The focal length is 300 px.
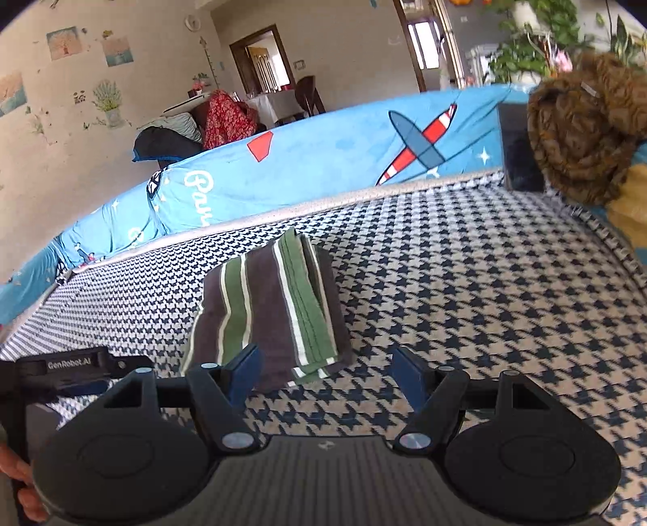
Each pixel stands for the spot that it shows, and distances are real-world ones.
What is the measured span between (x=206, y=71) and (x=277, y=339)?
3.754 metres

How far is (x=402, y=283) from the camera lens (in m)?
0.317

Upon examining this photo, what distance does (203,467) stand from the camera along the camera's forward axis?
1.82 inches

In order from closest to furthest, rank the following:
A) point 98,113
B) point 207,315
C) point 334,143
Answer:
point 207,315 → point 334,143 → point 98,113

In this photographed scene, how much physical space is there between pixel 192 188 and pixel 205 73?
320.0cm

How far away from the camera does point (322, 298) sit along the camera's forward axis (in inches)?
11.05

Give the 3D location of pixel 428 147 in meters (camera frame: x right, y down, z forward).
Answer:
(0.187, -0.243, 0.485)

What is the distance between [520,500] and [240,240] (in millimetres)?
568

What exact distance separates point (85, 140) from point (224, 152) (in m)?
1.975

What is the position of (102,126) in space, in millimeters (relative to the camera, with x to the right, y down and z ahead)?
(-1753, -1220, 1645)

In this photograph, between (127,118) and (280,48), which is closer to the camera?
(127,118)

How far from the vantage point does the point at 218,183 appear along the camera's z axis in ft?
2.051

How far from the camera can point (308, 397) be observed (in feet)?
0.779

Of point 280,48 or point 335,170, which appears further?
point 280,48

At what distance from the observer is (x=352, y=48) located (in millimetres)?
3301

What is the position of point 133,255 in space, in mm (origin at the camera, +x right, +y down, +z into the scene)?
(-557, -75, 746)

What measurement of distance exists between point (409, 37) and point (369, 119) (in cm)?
420.1

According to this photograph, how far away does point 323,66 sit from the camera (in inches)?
139.07

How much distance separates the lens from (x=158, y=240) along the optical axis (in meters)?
0.716

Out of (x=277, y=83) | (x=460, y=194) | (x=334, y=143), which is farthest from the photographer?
(x=277, y=83)

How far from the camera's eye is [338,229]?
466 mm

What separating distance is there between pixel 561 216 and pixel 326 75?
436.0 centimetres

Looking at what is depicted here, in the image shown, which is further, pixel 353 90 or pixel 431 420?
pixel 353 90
